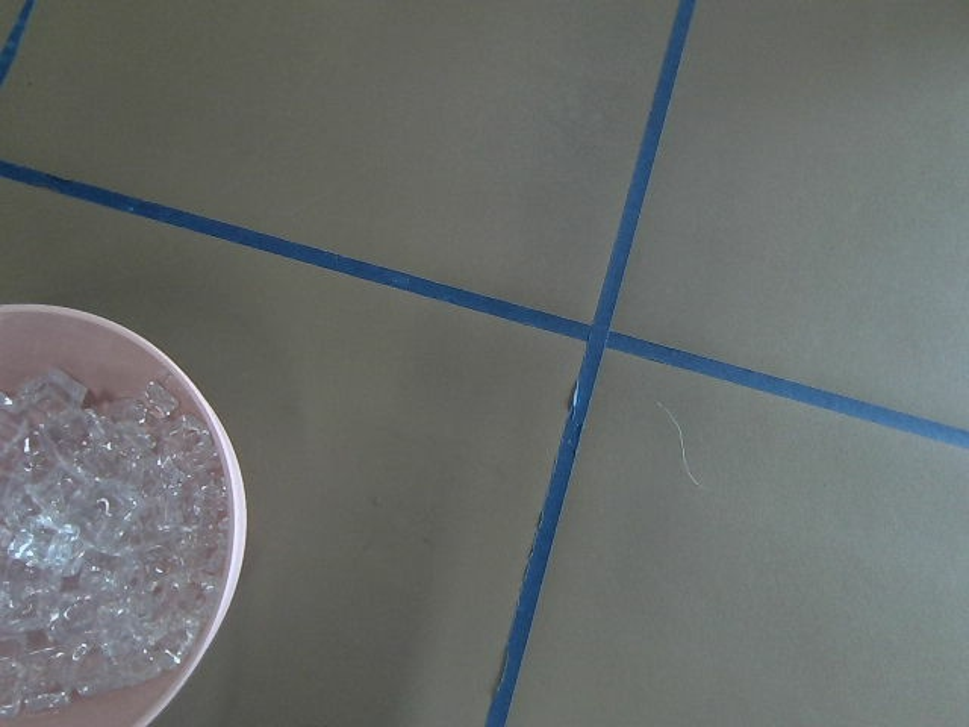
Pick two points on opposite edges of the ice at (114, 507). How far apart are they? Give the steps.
Real span ≈ 13.8 cm
Edges: (114, 402), (114, 688)
Span in the image = 688 − 402 = 286 px
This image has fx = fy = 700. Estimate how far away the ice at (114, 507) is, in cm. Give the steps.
Depth = focal length × real span / span in the image = 700 × 13.8 / 286 = 33.8 cm
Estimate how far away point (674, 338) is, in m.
0.41
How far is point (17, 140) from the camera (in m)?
0.42
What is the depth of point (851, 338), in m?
0.41
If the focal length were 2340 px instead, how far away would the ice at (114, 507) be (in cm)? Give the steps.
Depth = focal length × real span / span in the image = 2340 × 13.8 / 286 = 112.9 cm
